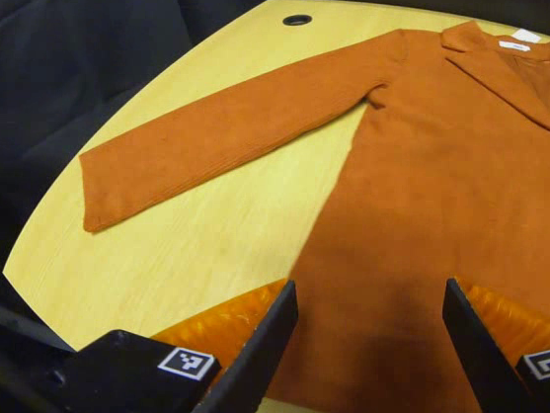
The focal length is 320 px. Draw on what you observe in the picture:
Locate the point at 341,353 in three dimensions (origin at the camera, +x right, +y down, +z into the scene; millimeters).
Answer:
(33, 106, 178)

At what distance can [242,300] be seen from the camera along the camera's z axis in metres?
0.135

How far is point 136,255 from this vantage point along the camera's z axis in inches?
9.95

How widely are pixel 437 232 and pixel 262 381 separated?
0.173 meters

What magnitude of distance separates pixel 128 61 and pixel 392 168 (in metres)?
0.694

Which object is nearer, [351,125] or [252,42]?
[351,125]

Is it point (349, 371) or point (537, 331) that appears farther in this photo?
point (349, 371)

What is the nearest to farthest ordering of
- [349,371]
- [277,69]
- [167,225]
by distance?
[349,371], [167,225], [277,69]

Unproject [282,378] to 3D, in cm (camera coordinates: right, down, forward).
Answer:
(-0.5, 12.5, 17.6)

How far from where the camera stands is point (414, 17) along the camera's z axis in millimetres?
426

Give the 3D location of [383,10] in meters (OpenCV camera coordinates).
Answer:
(0.179, -0.416, 0.459)

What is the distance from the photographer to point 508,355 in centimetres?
7.1

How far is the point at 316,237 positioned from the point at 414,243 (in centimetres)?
7.1

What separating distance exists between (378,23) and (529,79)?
28.2cm

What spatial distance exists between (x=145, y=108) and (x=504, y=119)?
0.435m

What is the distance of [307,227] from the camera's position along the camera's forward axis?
0.241 meters

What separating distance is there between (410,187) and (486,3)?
468 mm

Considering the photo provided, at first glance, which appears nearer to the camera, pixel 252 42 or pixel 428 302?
pixel 428 302

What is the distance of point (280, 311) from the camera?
13.0 cm

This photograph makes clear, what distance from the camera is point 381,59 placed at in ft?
1.134

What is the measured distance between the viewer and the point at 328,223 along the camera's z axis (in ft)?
0.775

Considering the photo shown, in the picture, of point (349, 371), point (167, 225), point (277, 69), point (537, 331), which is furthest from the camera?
point (277, 69)

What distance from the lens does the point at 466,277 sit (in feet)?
0.601
